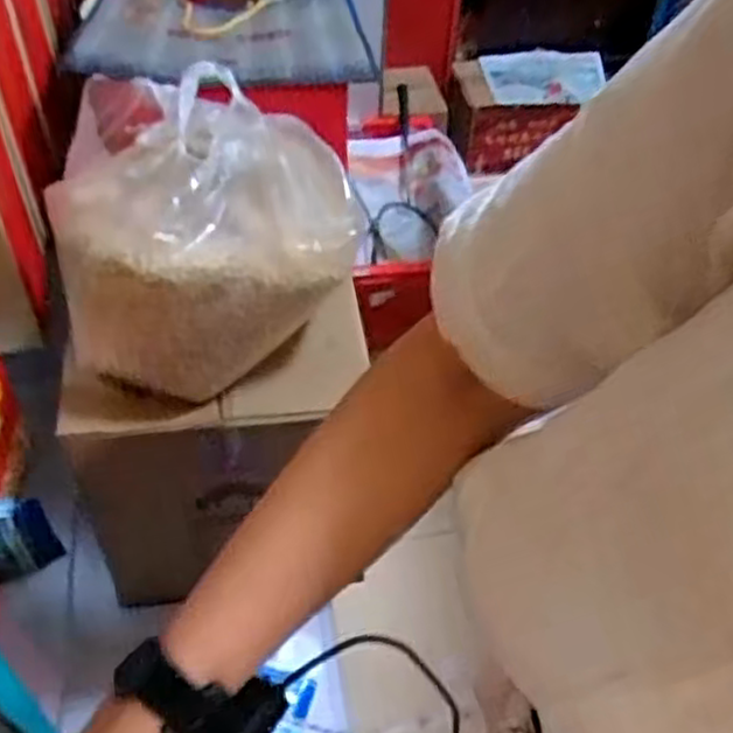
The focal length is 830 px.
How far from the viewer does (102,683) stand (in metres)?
0.750

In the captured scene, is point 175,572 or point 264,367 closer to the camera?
point 264,367

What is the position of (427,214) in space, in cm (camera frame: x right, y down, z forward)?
(15.7, -39.0, 213.3)

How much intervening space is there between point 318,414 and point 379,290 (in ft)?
4.256

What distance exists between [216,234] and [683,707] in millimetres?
489

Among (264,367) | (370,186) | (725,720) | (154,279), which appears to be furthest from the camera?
(370,186)

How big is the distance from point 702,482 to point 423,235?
189.6 cm

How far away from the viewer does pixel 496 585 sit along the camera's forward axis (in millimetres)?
355

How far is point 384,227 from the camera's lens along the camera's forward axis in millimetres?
2087

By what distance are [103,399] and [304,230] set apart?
0.672ft

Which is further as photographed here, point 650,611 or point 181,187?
point 181,187

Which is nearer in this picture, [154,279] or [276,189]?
[154,279]

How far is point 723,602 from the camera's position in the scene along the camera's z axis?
249 millimetres

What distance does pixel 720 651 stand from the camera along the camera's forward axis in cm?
24.5

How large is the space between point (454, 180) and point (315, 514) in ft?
6.367

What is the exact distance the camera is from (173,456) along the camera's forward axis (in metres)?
0.666

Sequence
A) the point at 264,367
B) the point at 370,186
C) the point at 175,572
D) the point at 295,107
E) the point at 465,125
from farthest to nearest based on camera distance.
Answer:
1. the point at 465,125
2. the point at 370,186
3. the point at 295,107
4. the point at 175,572
5. the point at 264,367

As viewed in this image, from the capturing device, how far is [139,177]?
0.653 metres

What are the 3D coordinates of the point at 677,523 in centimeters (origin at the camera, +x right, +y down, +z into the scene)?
(10.0, 5.0, 26.7)

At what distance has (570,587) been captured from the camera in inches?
11.98

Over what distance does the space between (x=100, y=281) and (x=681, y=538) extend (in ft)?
1.533

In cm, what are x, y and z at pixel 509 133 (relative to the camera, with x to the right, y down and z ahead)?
(45.7, -74.4, 265.9)

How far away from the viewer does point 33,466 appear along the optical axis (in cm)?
70.9
